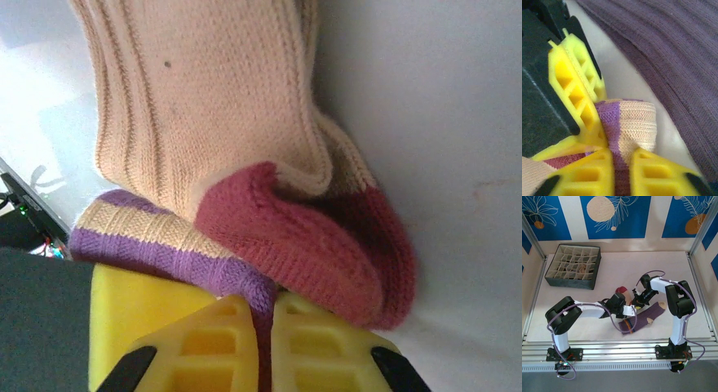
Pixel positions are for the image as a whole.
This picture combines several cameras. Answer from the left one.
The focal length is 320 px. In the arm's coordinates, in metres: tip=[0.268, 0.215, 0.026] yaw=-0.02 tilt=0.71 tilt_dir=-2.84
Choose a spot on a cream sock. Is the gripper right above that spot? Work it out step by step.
Cream sock: at (187, 106)
Where the gripper would land: (296, 275)
Error right in the image ≈ -0.024 m
Error up in the image ≈ 0.056 m
Image right, in the arm's axes = (cos(yaw), sin(yaw)) = (cos(-0.02), sin(-0.02)) = (1.000, -0.020)
Image up, in the arm's axes = (-sin(yaw), cos(yaw)) = (0.020, 1.000)
Move = error right × image right + error up × image up = -0.024 × (1.000, -0.020) + 0.056 × (0.020, 1.000) = (-0.023, 0.056) m
New position = tip + move = (0.268, 0.215) + (-0.023, 0.056) = (0.245, 0.271) m
Distance to move = √((-0.023)² + 0.056²) = 0.061 m
Lined up (within 0.02 m)? 0.061 ≥ 0.02, so no
